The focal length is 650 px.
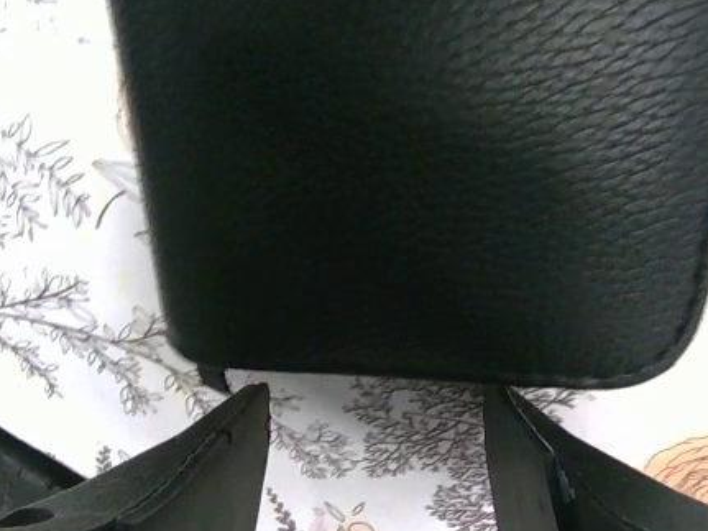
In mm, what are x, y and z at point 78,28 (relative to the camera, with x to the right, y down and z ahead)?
(-54, -46, 132)

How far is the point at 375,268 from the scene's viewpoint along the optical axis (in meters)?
0.129

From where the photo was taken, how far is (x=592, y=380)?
0.133 metres

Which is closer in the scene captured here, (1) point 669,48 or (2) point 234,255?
(1) point 669,48

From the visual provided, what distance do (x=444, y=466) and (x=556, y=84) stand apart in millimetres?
95

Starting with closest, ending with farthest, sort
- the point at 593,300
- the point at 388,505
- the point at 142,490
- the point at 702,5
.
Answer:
the point at 142,490 < the point at 702,5 < the point at 593,300 < the point at 388,505

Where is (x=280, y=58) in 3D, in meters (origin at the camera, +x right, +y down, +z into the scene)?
(-0.013, -0.036, 0.117)

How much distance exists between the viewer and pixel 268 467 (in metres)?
0.168

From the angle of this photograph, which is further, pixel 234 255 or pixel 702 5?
pixel 234 255

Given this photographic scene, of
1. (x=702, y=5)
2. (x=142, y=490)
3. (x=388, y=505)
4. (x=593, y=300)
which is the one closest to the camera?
(x=142, y=490)

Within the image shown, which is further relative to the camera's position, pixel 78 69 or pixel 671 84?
pixel 78 69

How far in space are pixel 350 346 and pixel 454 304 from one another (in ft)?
0.079

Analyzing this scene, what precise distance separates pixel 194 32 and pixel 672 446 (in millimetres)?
135

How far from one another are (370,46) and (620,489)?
0.265 feet

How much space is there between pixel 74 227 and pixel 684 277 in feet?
0.429

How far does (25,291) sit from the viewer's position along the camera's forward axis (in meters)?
0.160

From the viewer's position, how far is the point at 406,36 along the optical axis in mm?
112

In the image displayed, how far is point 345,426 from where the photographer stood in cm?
15.9

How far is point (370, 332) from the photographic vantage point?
13.5 centimetres

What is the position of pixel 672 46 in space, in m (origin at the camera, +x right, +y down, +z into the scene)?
(0.053, -0.036, 0.107)

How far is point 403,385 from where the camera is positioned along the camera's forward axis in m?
0.152

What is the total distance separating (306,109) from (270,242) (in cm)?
2.7

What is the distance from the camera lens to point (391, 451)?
0.524ft
